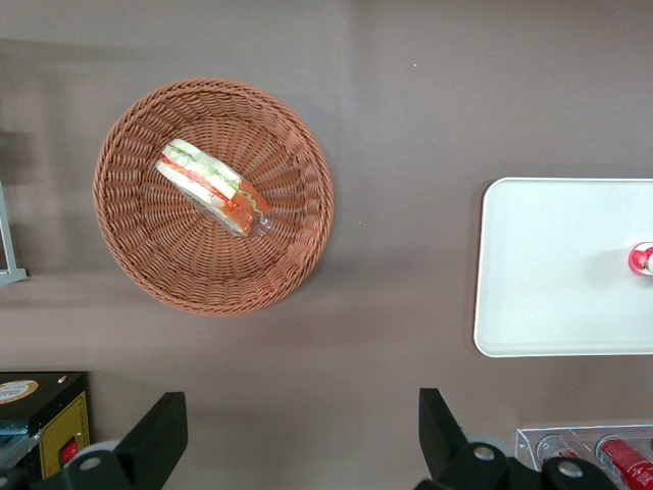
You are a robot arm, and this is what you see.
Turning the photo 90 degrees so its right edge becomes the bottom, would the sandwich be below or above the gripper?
above
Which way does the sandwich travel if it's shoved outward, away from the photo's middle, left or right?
left
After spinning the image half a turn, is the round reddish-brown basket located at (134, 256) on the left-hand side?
no
